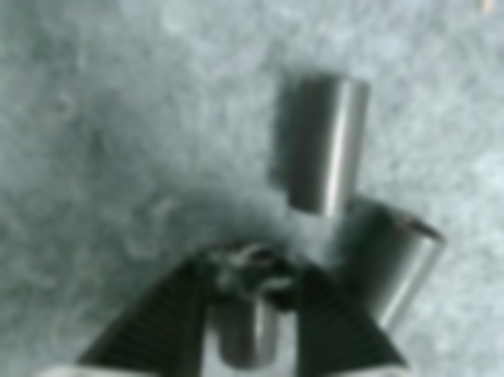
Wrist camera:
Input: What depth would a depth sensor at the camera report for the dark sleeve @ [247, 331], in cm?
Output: 10.7 cm.
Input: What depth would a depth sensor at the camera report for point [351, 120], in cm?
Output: 9.6 cm.
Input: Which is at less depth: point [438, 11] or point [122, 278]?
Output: Point [438, 11].
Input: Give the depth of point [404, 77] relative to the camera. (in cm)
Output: 10.4 cm.
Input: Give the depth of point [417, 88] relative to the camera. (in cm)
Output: 10.3 cm.
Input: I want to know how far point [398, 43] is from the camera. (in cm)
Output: 10.2 cm.
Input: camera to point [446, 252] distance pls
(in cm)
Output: 11.0 cm.
